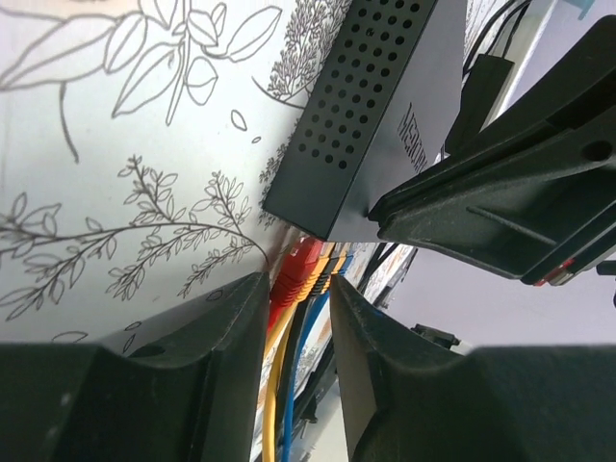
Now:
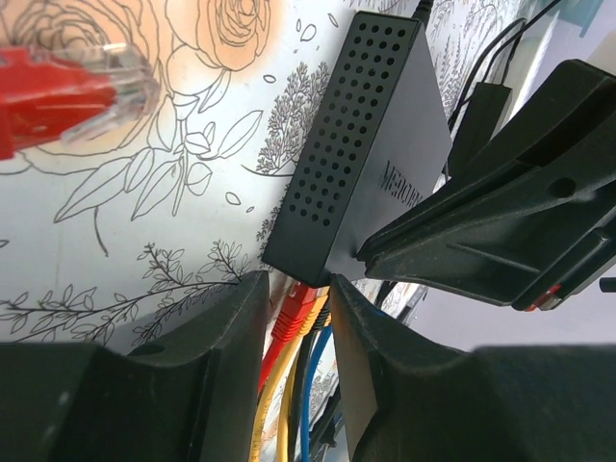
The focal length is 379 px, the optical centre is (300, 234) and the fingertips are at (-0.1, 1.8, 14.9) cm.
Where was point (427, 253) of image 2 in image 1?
[446, 216]
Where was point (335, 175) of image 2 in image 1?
[356, 110]
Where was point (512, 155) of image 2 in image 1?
[542, 115]
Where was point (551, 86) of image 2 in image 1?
[587, 44]
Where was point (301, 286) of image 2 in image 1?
[303, 245]
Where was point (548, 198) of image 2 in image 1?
[581, 161]
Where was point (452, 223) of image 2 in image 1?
[477, 183]
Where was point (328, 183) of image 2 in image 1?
[347, 119]
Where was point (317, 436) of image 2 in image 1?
[298, 412]
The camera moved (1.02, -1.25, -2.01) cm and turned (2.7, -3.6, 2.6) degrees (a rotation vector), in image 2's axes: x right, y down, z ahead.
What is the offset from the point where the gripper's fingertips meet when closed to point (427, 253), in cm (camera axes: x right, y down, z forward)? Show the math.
In image 1: (446, 216)
Lens distortion: small
Corrected for the turn = (446, 216) rotated by (-2.7, 3.6, -2.6) degrees = (473, 226)
Shift in x = 473 − 427 = 46 px
Pixels from centre = 473 − 300 = 173 px
Depth = (focal length × move right − pixels from centre × move ahead) / shift = (379 × 1.02 − 173 × (-2.01)) / 46 = (386.58 − (-347.73)) / 46 = 734.31 / 46 = 16.0 cm
Right of the camera = (x − centre x) × depth / focal length = (427 − 300) × 16.0 / 379 = 5.4 cm
Down from the camera = (y − centre y) × depth / focal length = (253 − 234) × 16.0 / 379 = 0.8 cm
From the fingertips = (right, down, depth) − fingertips = (5.4, 0.8, 16.0) − (-0.1, 1.8, 14.9) = (5.5, -1.0, 1.1) cm
Would the fingertips close on that exact spot? no
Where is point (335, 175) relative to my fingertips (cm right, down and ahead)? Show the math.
In image 1: (356, 110)
Lens distortion: small
Corrected for the turn = (356, 110) rotated by (-2.7, 3.6, -2.6) degrees = (374, 125)
Shift in y = 125 − 175 = -50 px
Pixels from centre = 125 − 234 = -109 px
Depth = (focal length × move down − pixels from centre × move ahead) / shift = (379 × (-1.25) − (-109) × (-2.01)) / (-50) = (-473.75 − 219.09) / (-50) = -692.84 / (-50) = 13.9 cm
Right of the camera = (x − centre x) × depth / focal length = (335 − 300) × 13.9 / 379 = 1.3 cm
Down from the camera = (y − centre y) × depth / focal length = (175 − 234) × 13.9 / 379 = -2.2 cm
From the fingertips = (right, down, depth) − fingertips = (1.3, -2.2, 13.9) − (-0.1, 1.8, 14.9) = (1.4, -4.0, -1.0) cm
Would the fingertips close on that exact spot? no
